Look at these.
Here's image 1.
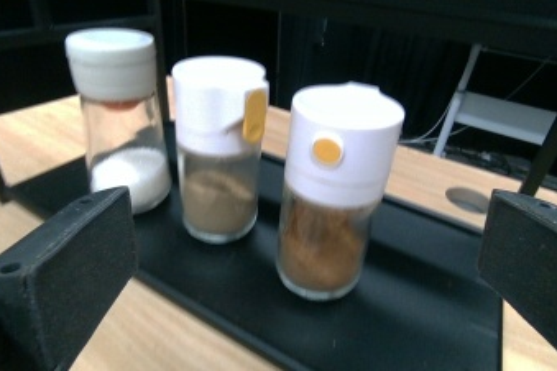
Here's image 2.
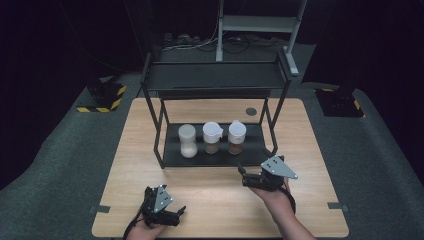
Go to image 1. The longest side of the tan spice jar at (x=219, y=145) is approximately 13.7 cm.
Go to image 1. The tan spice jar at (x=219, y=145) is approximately 5.4 cm in width.
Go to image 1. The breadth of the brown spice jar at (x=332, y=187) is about 5.4 cm.
